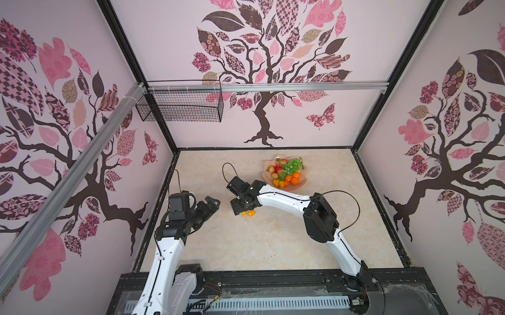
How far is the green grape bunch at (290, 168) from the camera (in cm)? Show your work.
True span ≈ 14.5 cm
Edges: (279, 174), (301, 161)
Span in pixels = √((301 − 279)² + (174 − 161)²) = 26 px
Focal length ≈ 190 px
Distance from the camera = focal length × true span ÷ span in pixels = 190 × 14.5 ÷ 26 = 106.0 cm
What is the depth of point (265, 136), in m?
1.224
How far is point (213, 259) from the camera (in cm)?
82.1
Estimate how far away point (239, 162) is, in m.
1.163
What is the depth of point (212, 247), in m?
0.856
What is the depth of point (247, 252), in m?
0.839
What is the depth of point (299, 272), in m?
0.791
